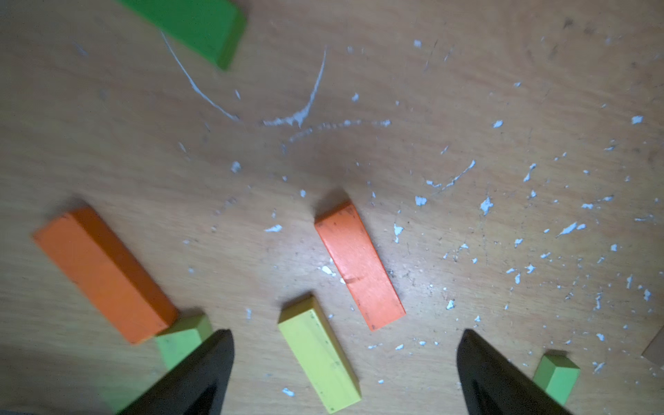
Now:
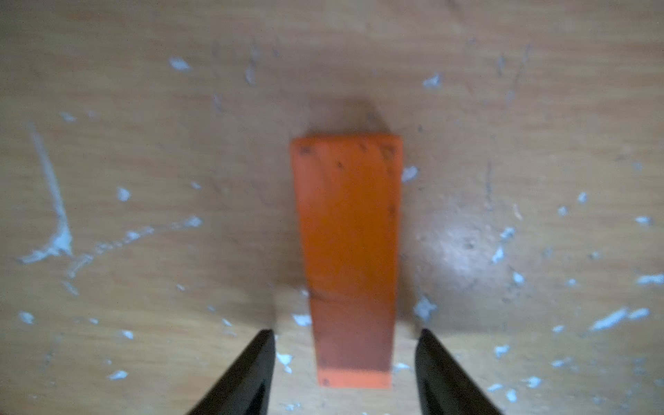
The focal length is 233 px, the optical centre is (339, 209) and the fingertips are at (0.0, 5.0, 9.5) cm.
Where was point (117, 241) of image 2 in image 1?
[335, 124]
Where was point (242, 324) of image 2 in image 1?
[382, 198]
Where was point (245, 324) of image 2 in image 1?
[384, 198]
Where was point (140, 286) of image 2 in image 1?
[332, 157]
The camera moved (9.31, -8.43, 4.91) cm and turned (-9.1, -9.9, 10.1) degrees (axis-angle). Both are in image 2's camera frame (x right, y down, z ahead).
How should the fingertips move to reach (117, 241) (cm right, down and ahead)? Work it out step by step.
In image 1: (335, 124)
Lens distortion: small
With the camera's turn undone = (335, 124) rotated by (9.1, 9.9, -10.1) degrees = (357, 77)
Parallax in x = 357 − 117 = 240 px
Pixels from centre = 357 − 339 = 18 px
Depth = (focal length × move right − pixels from centre × move ahead) ÷ parallax = (233 × 9.31 − 18 × 4.91) ÷ 240 = (2169.23 − 88.38) ÷ 240 = 2080.85 ÷ 240 = 8.7 cm
Right of the camera = (x − centre x) × depth ÷ focal length = (117 − 339) × 8.7 ÷ 233 = -8.3 cm
Down from the camera = (y − centre y) × depth ÷ focal length = (241 − 209) × 8.7 ÷ 233 = 1.2 cm
Offset = (right, down, depth) − fingertips = (-8.3, 1.2, 8.7) − (0.0, 5.0, 9.5) = (-8.3, -3.8, -0.8) cm
Between the fingers? no
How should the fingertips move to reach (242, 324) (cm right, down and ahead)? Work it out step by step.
In image 1: (382, 198)
Lens distortion: small
With the camera's turn undone = (382, 198) rotated by (9.1, 9.9, -10.1) degrees = (421, 147)
Parallax in x = 421 − 242 = 179 px
Pixels from centre = 421 − 339 = 82 px
Depth = (focal length × move right − pixels from centre × move ahead) ÷ parallax = (233 × 9.31 − 82 × 4.91) ÷ 179 = (2169.23 − 402.62) ÷ 179 = 1766.61 ÷ 179 = 9.9 cm
Right of the camera ≈ -4.2 cm
Down from the camera ≈ 4.6 cm
Offset = (right, down, depth) − fingertips = (-4.2, 4.6, 9.9) − (0.0, 5.0, 9.5) = (-4.2, -0.4, 0.4) cm
Between the fingers? maybe
